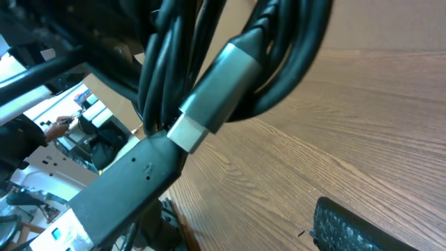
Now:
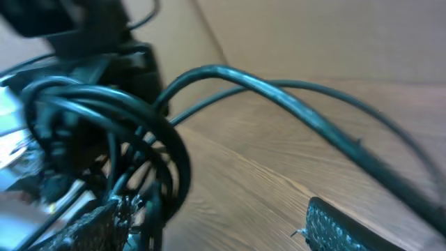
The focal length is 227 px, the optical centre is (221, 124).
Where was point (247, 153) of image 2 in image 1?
[289, 129]
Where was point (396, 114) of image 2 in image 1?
out of view
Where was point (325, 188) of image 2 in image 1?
[378, 168]
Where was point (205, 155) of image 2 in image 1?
[243, 130]
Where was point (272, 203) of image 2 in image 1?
[314, 180]
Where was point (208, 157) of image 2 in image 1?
[246, 132]
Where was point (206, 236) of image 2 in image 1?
[244, 207]
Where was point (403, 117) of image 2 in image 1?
out of view
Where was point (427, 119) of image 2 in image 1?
out of view
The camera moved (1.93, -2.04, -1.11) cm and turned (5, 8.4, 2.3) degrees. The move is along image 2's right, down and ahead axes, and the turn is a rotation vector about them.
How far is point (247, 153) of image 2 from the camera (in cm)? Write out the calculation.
In image 1: (289, 129)
Lens distortion: small
Without the rotation = (289, 129) rotated by (-5, -8.4, -2.3) degrees = (255, 146)
Shift in x = 255 - 247 = 8 px, too small to triangulate
Depth by eye ≈ 64.4 cm
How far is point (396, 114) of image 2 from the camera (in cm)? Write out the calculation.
In image 1: out of view, so can't triangulate
Depth by eye ≈ 49.7 cm
